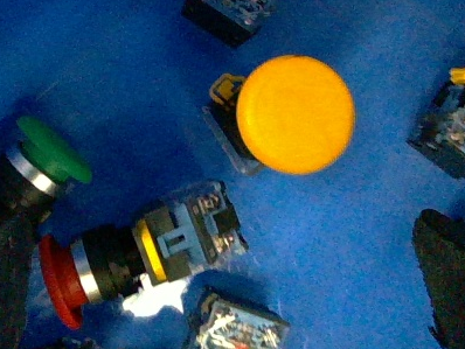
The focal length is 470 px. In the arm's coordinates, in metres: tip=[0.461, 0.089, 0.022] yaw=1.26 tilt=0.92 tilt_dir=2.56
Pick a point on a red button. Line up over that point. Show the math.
Red button: at (104, 266)
Going straight down, the gripper lands at: (117, 252)
Error right in the picture ≈ -0.005 m
Error up in the picture ≈ -0.005 m
Picture right, in the arm's axes = (cos(yaw), sin(yaw)) = (cos(1.26), sin(1.26)) = (0.306, 0.952)
Picture up, in the arm's axes = (-sin(yaw), cos(yaw)) = (-0.952, 0.306)
Move = error right × picture right + error up × picture up = -0.005 × (0.306, 0.952) + (-0.005) × (-0.952, 0.306) = (0.003, -0.006) m
Target = tip + move = (0.461, 0.089) + (0.003, -0.006) = (0.464, 0.083) m
Distance to move = √(0.003² + (-0.006)²) = 0.007 m
Already lined up (within 0.02 m)? 0.007 < 0.02, so yes
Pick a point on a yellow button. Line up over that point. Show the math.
Yellow button: at (295, 113)
Going straight down, the gripper lands at: (117, 252)
Error right in the picture ≈ 0.037 m
Error up in the picture ≈ 0.039 m
Picture right, in the arm's axes = (cos(yaw), sin(yaw)) = (cos(1.26), sin(1.26)) = (0.306, 0.952)
Picture up, in the arm's axes = (-sin(yaw), cos(yaw)) = (-0.952, 0.306)
Move = error right × picture right + error up × picture up = 0.037 × (0.306, 0.952) + 0.039 × (-0.952, 0.306) = (-0.026, 0.047) m
Target = tip + move = (0.461, 0.089) + (-0.026, 0.047) = (0.435, 0.136) m
Distance to move = √((-0.026)² + 0.047²) = 0.054 m
Already lined up (within 0.02 m)? 0.054 ≥ 0.02, so no
